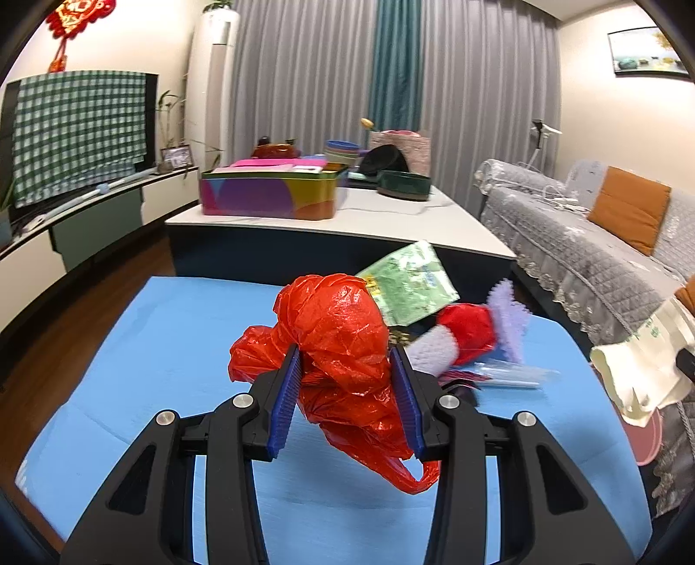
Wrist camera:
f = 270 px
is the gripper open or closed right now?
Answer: open, around a red bag
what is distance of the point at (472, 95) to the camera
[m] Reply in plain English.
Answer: Seen from the camera, the point at (472, 95) lies at a depth of 1.598 metres.
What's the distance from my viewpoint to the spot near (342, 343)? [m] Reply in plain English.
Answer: In this image, the depth of the spot near (342, 343) is roughly 0.105 metres.
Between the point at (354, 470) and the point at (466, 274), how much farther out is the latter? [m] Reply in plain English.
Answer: Depth-wise, the point at (466, 274) exceeds the point at (354, 470) by 0.194 metres.
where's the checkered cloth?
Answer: the checkered cloth is draped over the tv-like screen on the left.
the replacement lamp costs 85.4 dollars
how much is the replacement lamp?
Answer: 85.4 dollars
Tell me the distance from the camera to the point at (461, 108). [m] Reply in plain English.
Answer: The point at (461, 108) appears at a camera distance of 1.671 metres.
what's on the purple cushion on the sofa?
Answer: nothing, and the sofa cushion is orange
